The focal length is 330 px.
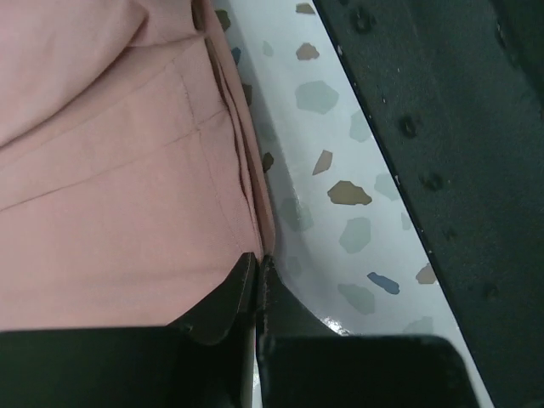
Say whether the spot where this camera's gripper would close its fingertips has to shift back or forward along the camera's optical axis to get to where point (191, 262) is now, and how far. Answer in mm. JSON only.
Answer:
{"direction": "forward", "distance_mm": 29}

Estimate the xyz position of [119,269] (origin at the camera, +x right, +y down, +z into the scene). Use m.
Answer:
(-0.091, 0.037, 0.190)

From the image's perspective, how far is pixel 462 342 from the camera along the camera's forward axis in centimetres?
15.2

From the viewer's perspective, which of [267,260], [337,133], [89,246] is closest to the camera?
[267,260]

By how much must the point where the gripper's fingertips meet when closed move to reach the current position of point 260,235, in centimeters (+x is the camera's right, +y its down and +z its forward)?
(0.0, -1.0, 1.6)

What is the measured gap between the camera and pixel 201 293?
178 millimetres

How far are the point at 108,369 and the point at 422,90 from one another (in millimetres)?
156

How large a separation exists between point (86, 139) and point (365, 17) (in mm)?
162

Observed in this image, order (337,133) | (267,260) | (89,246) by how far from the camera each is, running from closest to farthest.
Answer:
1. (267,260)
2. (337,133)
3. (89,246)

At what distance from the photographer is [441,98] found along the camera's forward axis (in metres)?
0.14

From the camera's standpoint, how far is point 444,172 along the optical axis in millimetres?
147

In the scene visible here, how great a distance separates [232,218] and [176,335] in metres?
0.13

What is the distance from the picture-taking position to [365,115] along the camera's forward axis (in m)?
0.15

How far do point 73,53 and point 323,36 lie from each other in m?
0.13

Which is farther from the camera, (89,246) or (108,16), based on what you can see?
(89,246)

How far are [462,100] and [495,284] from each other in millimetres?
82

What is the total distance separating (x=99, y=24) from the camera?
168 millimetres

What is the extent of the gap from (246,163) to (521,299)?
13.7 cm

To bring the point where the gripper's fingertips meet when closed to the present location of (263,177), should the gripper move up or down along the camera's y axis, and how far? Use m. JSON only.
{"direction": "up", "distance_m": 0.039}

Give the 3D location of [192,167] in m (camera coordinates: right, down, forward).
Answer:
(-0.044, -0.020, 0.172)

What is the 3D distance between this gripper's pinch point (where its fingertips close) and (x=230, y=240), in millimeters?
28

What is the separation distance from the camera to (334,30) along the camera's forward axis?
0.509ft

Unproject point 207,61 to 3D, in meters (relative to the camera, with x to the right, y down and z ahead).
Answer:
(-0.034, -0.071, 0.162)

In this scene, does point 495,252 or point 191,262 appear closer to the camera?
point 495,252

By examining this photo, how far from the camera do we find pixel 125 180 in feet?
0.60

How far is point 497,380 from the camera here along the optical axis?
0.15 m
